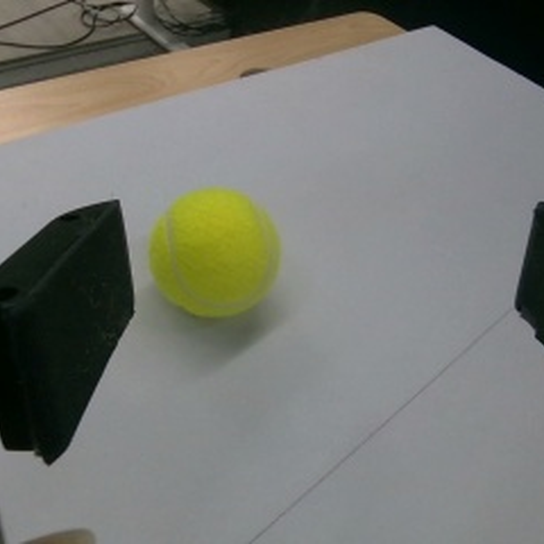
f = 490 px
[INFO] the fuzzy yellow tennis ball near 216,252 grasp width (centimetres): 6
